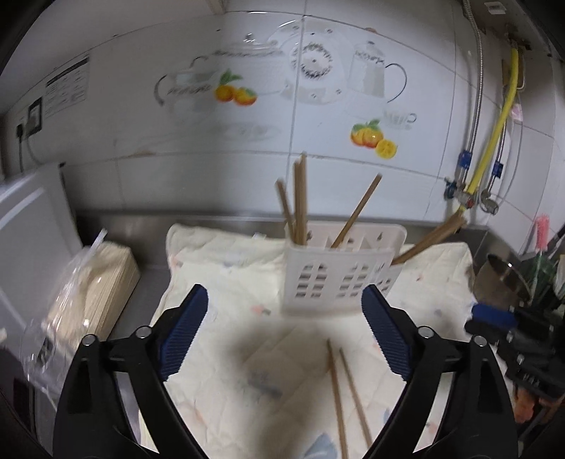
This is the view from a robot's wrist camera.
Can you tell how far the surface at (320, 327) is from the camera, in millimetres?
314 mm
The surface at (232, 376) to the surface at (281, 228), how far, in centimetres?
24.8 cm
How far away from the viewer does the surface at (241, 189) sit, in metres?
0.366 m
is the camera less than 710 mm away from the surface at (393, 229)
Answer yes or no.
yes
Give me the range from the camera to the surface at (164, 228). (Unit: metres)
0.355 m
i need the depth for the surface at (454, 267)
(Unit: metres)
0.445 m
